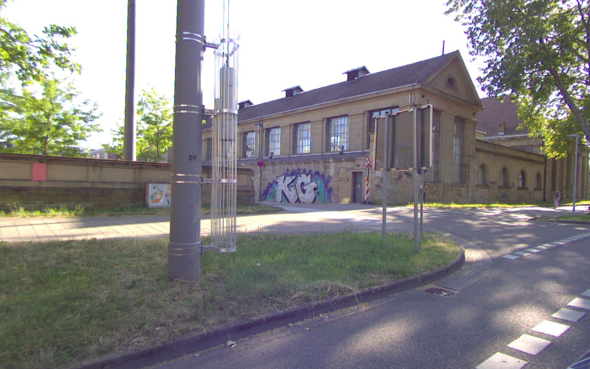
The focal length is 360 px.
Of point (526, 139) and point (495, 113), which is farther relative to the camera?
point (495, 113)

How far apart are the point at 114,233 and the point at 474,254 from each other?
26.0 feet

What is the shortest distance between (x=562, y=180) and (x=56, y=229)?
56.3 meters

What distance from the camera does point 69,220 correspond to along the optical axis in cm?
941

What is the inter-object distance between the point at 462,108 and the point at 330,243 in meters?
25.9

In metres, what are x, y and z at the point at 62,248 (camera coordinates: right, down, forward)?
(-4.02, 1.06, 6.19)

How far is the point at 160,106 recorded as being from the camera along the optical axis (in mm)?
19904

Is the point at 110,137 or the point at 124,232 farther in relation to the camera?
the point at 110,137

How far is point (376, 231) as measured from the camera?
9673mm

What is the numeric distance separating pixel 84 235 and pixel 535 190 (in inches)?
1817

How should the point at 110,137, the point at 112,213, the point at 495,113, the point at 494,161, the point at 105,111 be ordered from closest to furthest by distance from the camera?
the point at 112,213
the point at 105,111
the point at 110,137
the point at 494,161
the point at 495,113

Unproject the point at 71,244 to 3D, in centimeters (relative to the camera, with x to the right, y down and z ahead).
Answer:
(-410, 106, 658)

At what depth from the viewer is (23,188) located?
10.8 metres

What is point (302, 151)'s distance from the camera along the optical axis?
113 ft

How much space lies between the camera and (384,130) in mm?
8320

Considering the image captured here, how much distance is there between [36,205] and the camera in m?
11.0

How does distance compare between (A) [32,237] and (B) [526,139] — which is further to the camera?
(B) [526,139]

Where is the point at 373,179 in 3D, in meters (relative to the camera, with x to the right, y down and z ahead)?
(4.82, -0.33, 22.42)

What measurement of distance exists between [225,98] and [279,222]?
239 inches

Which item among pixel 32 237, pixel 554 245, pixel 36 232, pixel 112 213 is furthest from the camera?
pixel 112 213

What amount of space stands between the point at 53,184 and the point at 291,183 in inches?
736

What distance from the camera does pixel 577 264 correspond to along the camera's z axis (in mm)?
7284

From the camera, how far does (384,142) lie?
27.2ft
